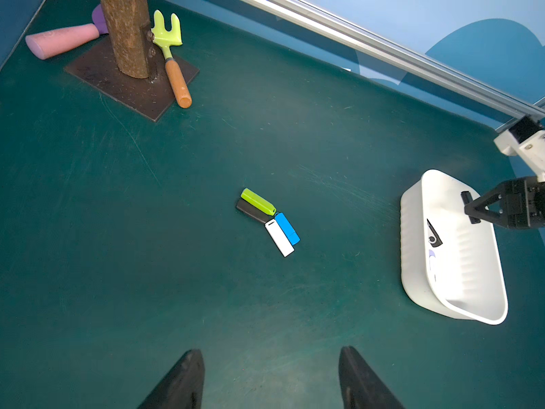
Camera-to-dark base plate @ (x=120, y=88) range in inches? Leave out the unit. 14.0
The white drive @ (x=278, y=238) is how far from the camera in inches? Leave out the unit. 13.3
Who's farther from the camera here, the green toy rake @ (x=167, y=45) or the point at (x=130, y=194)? green toy rake @ (x=167, y=45)
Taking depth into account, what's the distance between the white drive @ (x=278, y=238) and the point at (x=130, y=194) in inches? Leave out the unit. 8.2
